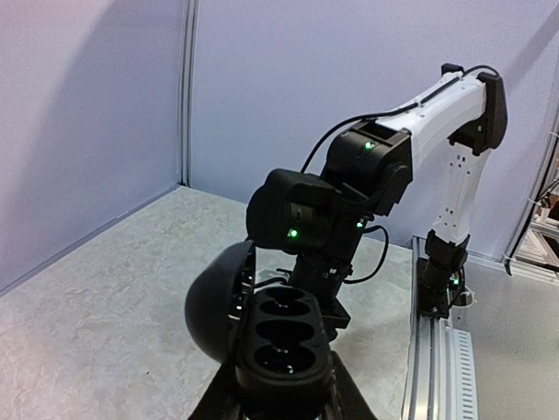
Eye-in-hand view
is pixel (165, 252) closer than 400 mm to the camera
No
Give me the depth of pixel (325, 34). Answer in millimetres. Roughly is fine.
689 mm
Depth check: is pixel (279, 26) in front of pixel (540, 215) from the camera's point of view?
Yes
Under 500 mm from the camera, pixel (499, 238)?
No
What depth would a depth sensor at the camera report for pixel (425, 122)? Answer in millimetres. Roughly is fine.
304 mm
